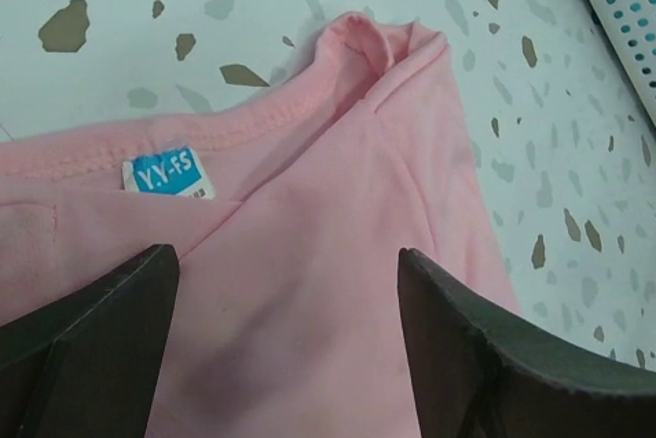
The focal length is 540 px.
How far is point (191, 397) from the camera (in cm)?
14.6
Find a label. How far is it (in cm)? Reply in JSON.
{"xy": [172, 171], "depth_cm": 15.6}
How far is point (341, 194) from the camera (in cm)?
18.6
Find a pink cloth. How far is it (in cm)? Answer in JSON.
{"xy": [340, 170], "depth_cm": 18.8}
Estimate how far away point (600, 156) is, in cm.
33.4
